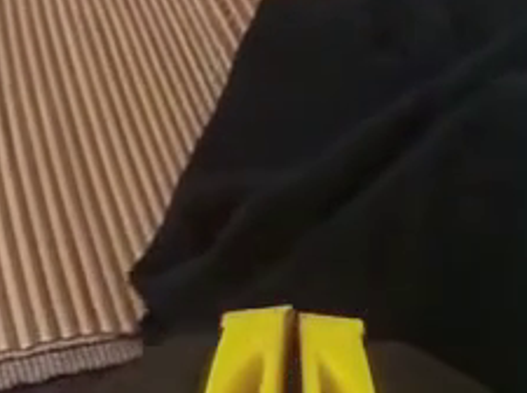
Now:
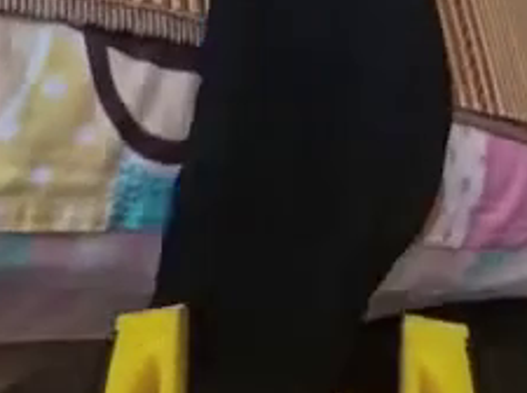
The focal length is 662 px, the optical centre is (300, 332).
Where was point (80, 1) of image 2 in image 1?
out of view
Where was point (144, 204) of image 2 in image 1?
out of view
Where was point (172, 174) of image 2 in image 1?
out of view
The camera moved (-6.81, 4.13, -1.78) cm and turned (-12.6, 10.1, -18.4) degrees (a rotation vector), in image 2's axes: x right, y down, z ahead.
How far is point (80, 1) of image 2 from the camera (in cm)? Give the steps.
Match in image 1: out of view, so can't triangulate
Depth ≈ 20.7 cm
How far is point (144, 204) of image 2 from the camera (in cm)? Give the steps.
Match in image 1: out of view, so can't triangulate
Depth ≈ 24.9 cm
